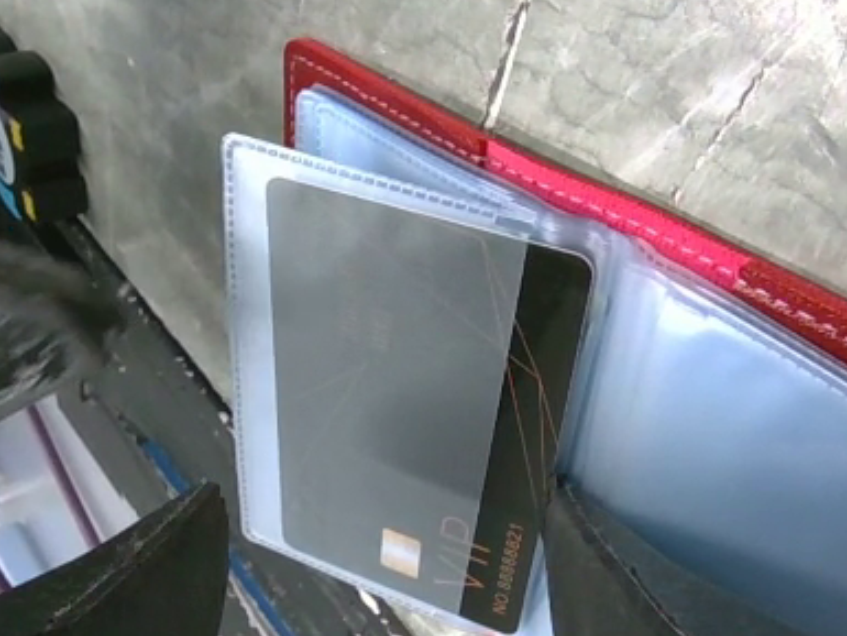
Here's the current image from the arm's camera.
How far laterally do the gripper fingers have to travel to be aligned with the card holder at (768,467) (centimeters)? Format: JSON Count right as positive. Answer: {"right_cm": 5.1}
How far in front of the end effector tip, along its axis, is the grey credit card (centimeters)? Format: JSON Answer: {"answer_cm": 1.7}
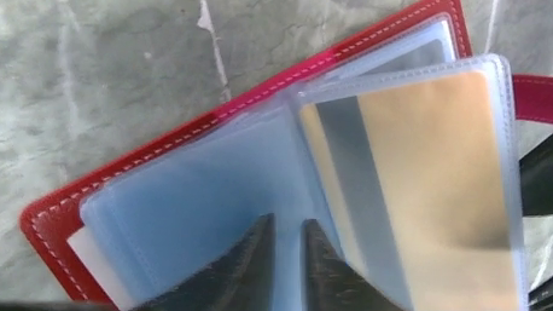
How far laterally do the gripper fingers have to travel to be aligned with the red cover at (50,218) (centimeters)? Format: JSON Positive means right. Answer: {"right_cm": -6.1}
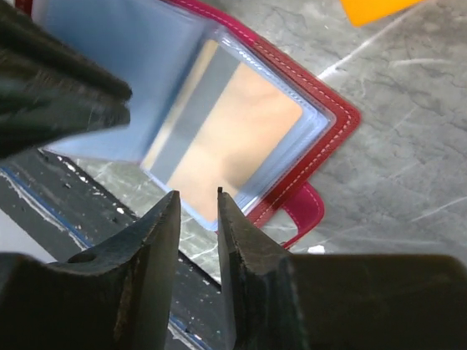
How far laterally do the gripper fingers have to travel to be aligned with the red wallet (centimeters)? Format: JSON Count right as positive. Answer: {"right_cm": 4.5}
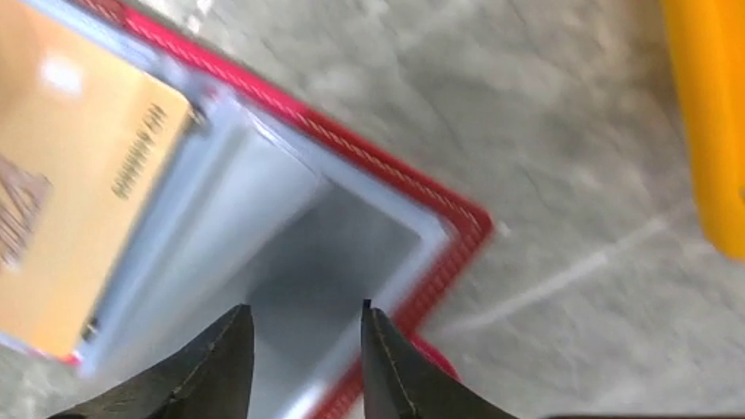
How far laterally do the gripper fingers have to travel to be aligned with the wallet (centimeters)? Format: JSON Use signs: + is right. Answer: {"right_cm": -5.4}
